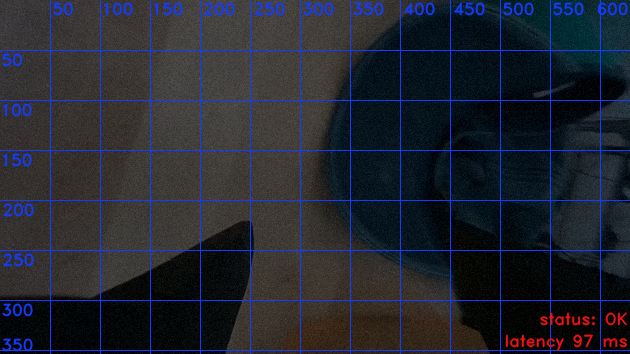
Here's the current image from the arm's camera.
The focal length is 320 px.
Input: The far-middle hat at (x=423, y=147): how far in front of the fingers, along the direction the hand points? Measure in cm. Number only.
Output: 12.5
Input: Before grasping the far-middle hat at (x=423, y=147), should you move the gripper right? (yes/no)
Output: yes
